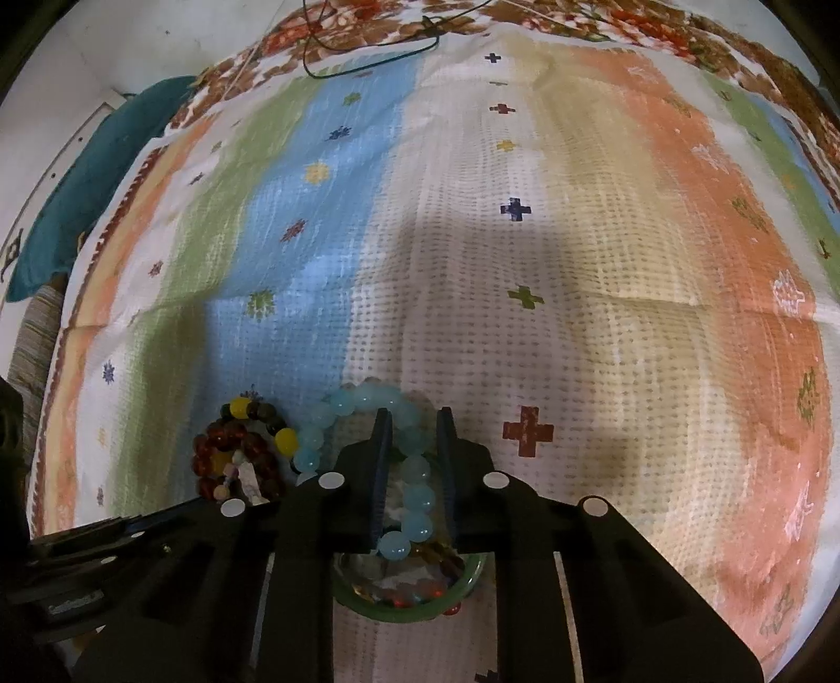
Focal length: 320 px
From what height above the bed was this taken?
12.6 cm
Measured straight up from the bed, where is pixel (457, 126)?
0.0 cm
